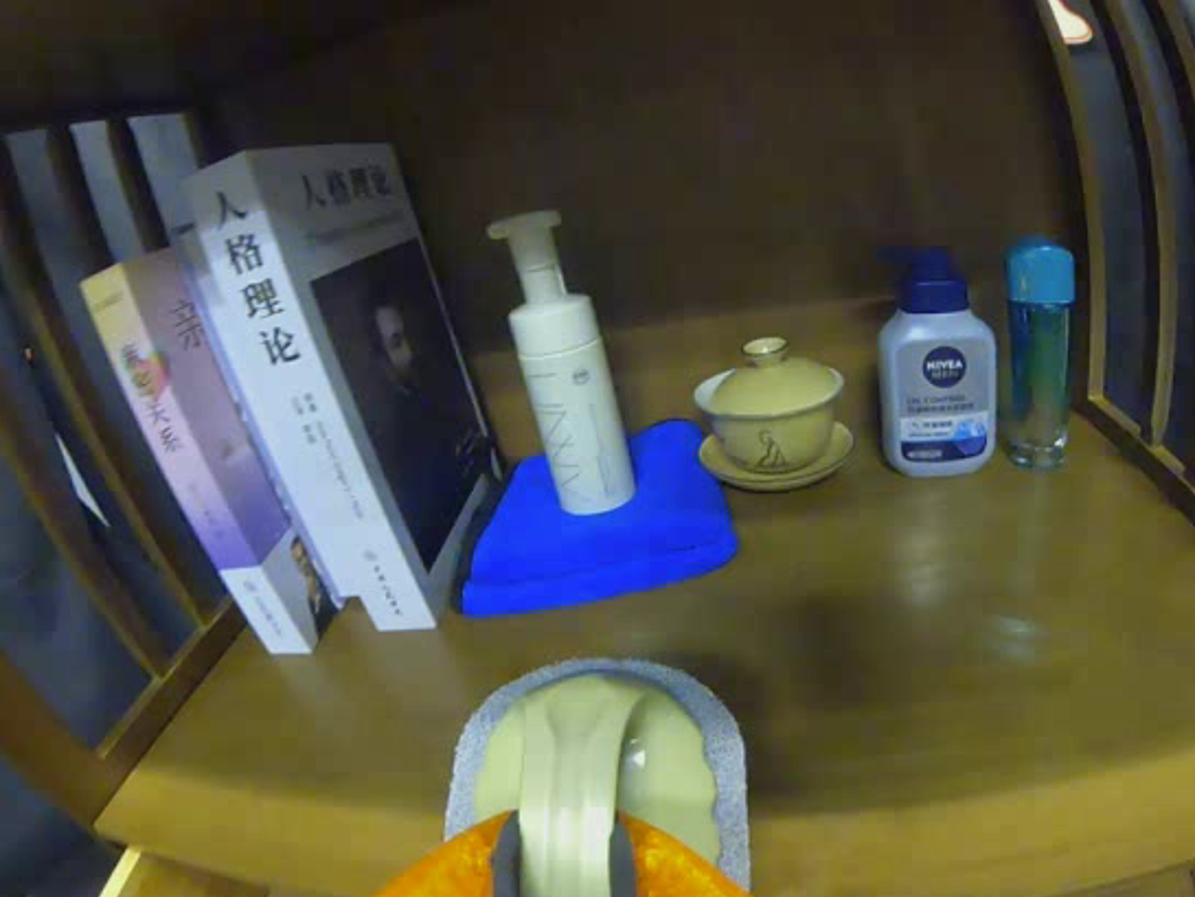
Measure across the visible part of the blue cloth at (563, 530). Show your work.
Real size ~ 12.9 cm
Edge pixels: (473, 556), (720, 487)
Size in the image = sqrt((720 - 473)**2 + (556 - 487)**2) = 256 px
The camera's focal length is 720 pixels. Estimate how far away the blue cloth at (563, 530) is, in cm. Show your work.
Depth = focal length * real size / size in the image = 720 * 12.9 / 256 = 36.3 cm
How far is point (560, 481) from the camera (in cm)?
38.0
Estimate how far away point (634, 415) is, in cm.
46.1
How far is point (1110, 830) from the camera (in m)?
0.157
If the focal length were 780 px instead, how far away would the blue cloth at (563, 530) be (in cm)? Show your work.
Depth = focal length * real size / size in the image = 780 * 12.9 / 256 = 39.3 cm
